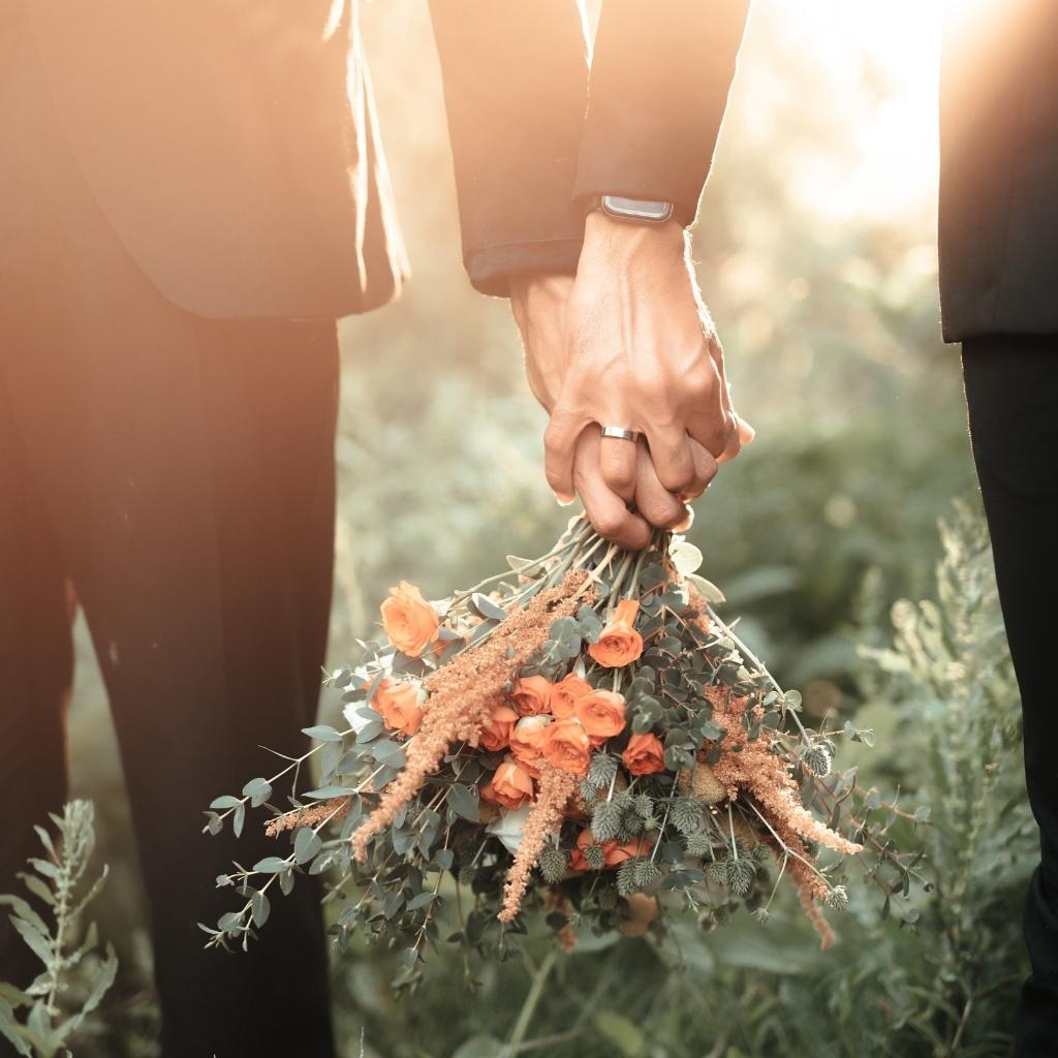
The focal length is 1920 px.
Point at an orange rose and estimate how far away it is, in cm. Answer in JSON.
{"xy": [609, 849], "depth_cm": 105.1}
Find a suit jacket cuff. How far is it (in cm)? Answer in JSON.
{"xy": [521, 262], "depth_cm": 119.0}
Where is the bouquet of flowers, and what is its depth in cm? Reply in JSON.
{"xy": [565, 764], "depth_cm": 101.4}
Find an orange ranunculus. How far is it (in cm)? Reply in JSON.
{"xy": [408, 619], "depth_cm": 107.3}
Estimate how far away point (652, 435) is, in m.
1.096
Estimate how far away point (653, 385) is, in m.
1.087
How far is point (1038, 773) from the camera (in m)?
1.016
